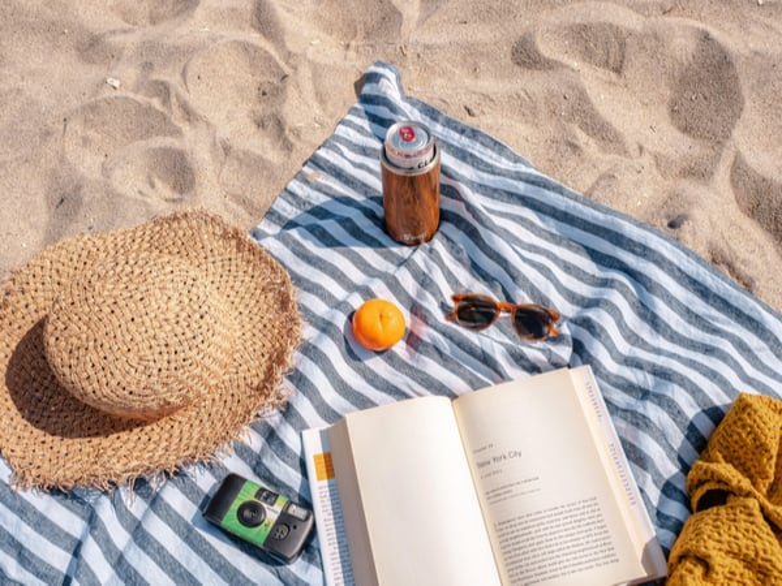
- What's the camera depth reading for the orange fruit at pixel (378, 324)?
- 1208 mm.
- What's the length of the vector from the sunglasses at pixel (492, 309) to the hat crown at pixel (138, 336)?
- 419 mm.
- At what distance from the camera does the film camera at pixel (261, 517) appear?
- 1130 mm.
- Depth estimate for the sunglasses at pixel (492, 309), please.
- 1239 mm.
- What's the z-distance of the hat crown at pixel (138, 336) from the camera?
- 1051 mm.
